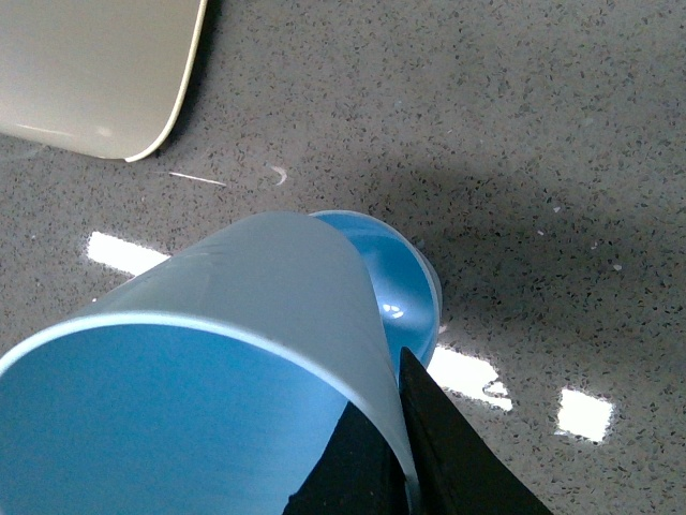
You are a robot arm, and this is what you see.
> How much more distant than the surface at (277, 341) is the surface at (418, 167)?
~16.4 centimetres
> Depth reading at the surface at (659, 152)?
~19.0 centimetres
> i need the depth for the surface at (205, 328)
~6.4 centimetres
